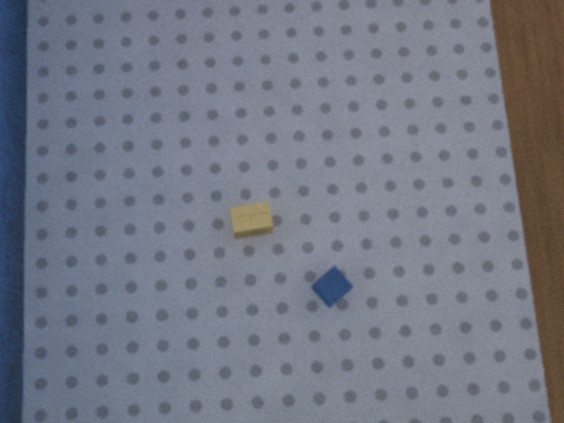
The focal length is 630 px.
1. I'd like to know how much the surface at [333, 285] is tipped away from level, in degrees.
0°
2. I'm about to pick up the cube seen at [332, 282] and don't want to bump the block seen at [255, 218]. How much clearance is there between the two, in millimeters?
106 millimeters
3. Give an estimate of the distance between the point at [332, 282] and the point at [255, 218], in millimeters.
154 millimeters
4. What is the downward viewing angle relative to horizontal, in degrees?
75°
